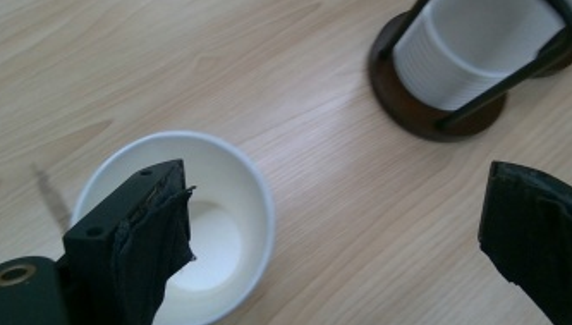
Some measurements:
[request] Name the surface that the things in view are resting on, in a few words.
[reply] A light wood-grain tabletop
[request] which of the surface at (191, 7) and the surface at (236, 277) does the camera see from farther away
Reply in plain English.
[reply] The surface at (191, 7).
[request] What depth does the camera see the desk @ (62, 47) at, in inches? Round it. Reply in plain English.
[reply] Depth: 10in.
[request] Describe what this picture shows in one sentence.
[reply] Black gripper fingers reach over a light wood-grain surface with a white bowl at the lower left and a stack of white cups in a dark holder at the upper right.
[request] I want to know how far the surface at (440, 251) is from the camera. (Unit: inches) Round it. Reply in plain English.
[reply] The depth is 10in.
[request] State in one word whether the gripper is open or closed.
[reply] Open
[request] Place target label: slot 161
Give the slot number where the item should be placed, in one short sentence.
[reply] The item should go in slot 161.
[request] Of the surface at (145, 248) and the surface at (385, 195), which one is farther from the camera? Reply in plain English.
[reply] The surface at (385, 195) is deeper.
